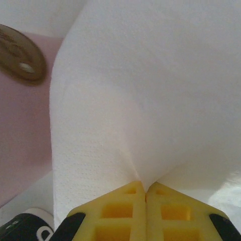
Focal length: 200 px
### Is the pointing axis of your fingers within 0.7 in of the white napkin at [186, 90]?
No.

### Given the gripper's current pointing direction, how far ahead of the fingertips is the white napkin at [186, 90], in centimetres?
Still 4.9 cm.

